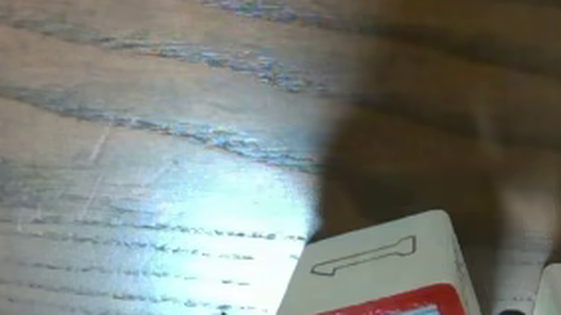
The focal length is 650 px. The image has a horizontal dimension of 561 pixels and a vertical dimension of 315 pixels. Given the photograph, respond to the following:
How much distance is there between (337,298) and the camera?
0.099 m

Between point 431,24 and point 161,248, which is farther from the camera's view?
point 161,248

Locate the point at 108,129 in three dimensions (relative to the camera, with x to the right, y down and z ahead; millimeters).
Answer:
(-32, -5, 128)

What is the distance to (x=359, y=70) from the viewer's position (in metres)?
0.115

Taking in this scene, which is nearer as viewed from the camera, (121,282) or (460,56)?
(460,56)

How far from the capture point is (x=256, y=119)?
0.121 meters

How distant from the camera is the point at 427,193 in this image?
11.8 centimetres

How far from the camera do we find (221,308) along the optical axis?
5.27 inches

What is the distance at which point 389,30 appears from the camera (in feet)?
0.366

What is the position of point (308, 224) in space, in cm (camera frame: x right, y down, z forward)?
(0.6, 1.3, 12.5)

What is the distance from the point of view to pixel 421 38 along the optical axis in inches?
4.37

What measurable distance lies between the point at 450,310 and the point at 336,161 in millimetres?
38

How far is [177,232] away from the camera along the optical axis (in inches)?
5.16

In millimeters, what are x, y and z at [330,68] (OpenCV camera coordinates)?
(9, -16, 116)

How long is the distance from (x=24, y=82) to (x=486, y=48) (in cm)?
8.7

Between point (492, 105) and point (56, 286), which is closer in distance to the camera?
point (492, 105)

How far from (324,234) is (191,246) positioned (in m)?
0.027

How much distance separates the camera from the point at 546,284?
0.370 ft

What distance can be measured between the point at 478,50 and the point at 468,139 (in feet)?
0.053

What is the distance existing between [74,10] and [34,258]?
0.052 meters

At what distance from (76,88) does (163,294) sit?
4.4 centimetres
